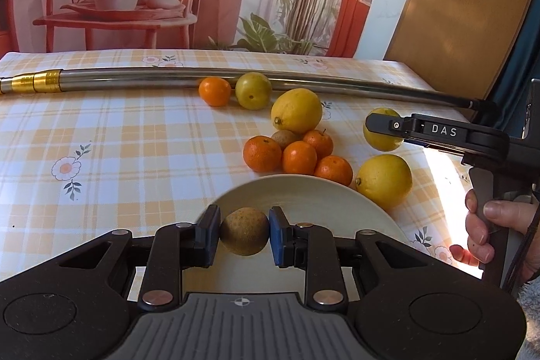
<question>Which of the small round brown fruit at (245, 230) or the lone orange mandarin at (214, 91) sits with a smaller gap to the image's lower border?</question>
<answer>the small round brown fruit</answer>
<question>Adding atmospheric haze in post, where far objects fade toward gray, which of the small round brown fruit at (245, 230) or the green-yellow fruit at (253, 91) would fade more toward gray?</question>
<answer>the green-yellow fruit</answer>
